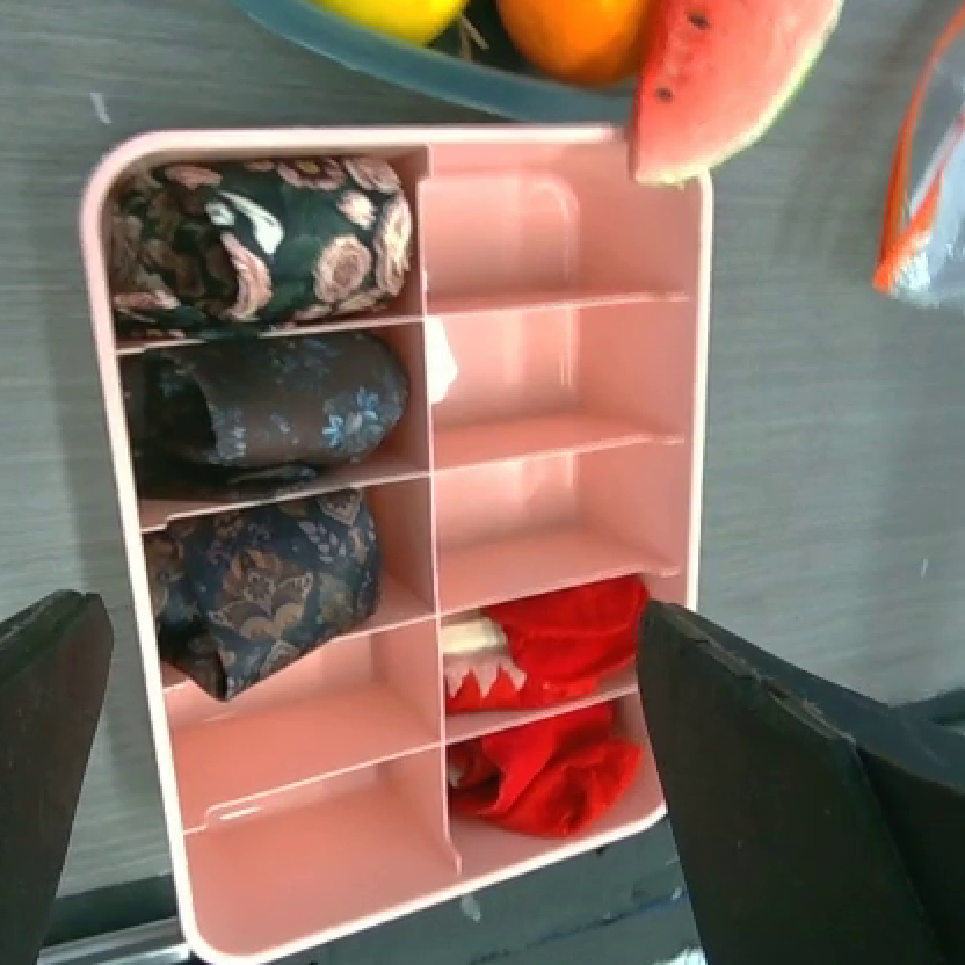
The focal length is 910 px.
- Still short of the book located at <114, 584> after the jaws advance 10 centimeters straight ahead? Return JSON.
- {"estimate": null}
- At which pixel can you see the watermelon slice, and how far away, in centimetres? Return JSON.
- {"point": [736, 42], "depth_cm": 30.9}
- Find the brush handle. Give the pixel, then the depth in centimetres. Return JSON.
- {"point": null, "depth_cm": null}
